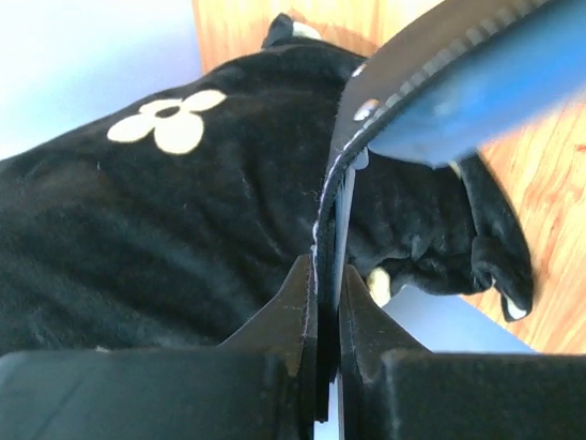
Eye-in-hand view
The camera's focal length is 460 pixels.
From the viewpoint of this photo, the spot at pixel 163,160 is thirty-seven centimetres away.
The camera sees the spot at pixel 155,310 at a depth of thirty-two centimetres.
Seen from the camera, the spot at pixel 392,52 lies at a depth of nine centimetres.
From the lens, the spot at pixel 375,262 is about forty centimetres away.
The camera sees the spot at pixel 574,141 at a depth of thirty-three centimetres.
